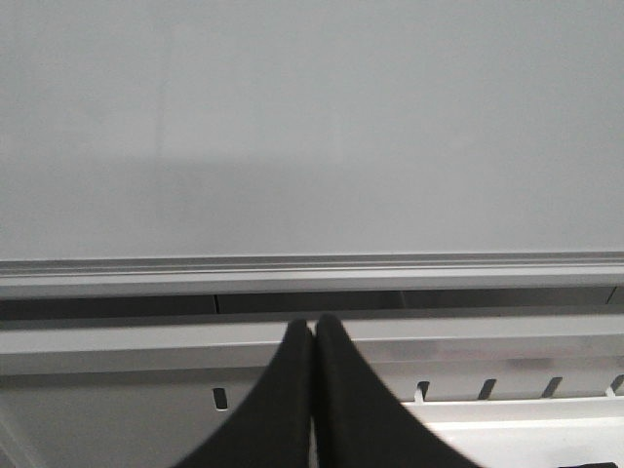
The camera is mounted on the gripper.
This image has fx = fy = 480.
Tell me how far into the scene the whiteboard at (x=312, y=128) sits, measured from the camera. (in cm)
If it isn't there, say "unknown".
18.8
